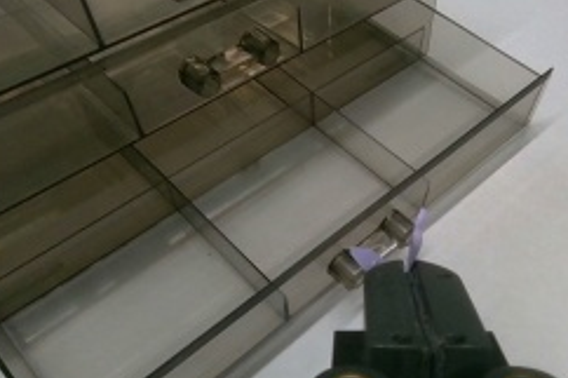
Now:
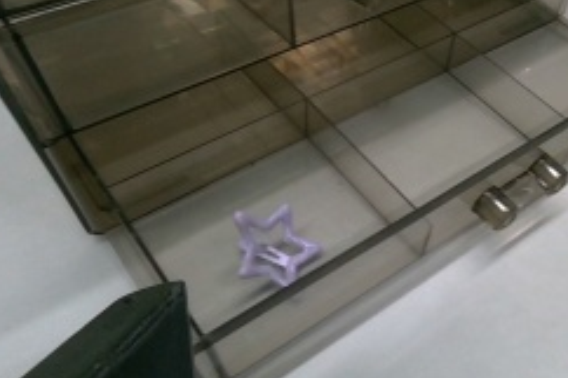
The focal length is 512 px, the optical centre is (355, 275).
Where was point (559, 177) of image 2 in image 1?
[408, 231]
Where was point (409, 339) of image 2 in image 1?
out of view
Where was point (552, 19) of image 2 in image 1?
[417, 59]
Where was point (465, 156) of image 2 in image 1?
[332, 210]
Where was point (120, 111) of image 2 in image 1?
out of view
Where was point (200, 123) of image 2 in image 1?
[58, 220]
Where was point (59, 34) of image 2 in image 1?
out of view
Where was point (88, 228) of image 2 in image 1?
out of view
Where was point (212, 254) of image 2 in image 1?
[87, 341]
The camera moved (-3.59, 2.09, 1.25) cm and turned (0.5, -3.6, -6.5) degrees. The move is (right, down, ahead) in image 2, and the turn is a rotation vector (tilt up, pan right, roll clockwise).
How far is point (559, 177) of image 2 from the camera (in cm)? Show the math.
Match in image 1: (408, 231)
Lens distortion: small
Corrected for the turn = (408, 231) rotated by (-0.5, 3.6, 6.5) degrees = (445, 243)
Shift in x = 445 - 559 = -114 px
Pixels from centre = 445 - 355 = 90 px
Depth = (focal length * move right - pixels from centre * move ahead) / shift = (512 * (-3.59) - 90 * 1.25) / (-114) = (-1838.08 - 112.5) / (-114) = -1950.58 / (-114) = 17.1 cm
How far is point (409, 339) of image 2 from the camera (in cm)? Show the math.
Match in image 1: out of view, so can't triangulate
Depth: about 15.3 cm
